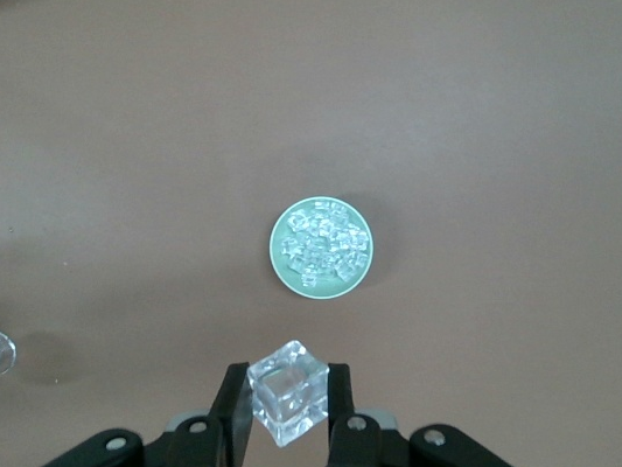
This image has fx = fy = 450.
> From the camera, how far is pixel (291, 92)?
The depth is 626 mm.
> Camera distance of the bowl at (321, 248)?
Estimated at 614 mm.
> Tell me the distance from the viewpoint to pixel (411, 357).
651 mm or so.
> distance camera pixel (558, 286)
Approximately 628 mm.
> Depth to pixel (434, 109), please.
The depth is 615 mm.
